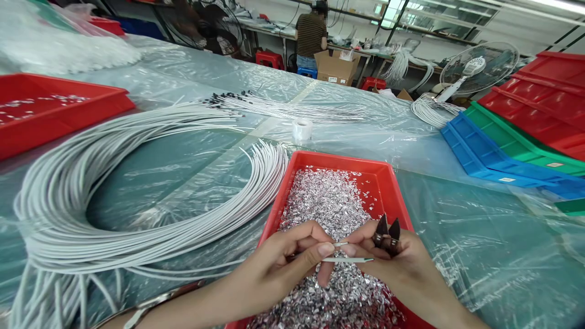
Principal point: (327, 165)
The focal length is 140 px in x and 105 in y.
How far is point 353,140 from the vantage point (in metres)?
0.498

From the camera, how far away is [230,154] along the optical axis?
370 millimetres

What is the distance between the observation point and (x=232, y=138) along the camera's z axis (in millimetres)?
413

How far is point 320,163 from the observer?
0.377 m

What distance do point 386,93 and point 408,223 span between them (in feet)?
4.984

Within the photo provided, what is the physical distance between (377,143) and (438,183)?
0.246m

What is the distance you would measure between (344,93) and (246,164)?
2.396 feet

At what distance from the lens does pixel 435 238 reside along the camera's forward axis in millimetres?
301

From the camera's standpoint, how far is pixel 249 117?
19.66 inches

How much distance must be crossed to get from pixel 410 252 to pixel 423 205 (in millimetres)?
279

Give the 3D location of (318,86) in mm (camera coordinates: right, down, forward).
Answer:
(-49, -578, 788)

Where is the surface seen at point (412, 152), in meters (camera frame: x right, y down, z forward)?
(0.310, -0.065, 0.520)

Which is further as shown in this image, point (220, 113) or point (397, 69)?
point (397, 69)

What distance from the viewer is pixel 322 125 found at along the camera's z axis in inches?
20.95

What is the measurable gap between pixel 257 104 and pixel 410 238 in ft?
2.176

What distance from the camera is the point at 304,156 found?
1.143 feet

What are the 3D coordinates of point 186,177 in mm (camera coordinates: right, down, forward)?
(-305, 34, 311)

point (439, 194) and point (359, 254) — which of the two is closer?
point (359, 254)

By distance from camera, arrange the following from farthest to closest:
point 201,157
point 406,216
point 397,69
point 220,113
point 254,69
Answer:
point 397,69 → point 254,69 → point 220,113 → point 201,157 → point 406,216

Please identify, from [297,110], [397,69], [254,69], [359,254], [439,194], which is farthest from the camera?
[397,69]

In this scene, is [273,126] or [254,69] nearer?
[273,126]

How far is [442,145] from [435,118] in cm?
22.2

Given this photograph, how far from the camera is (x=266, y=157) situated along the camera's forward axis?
1.202ft
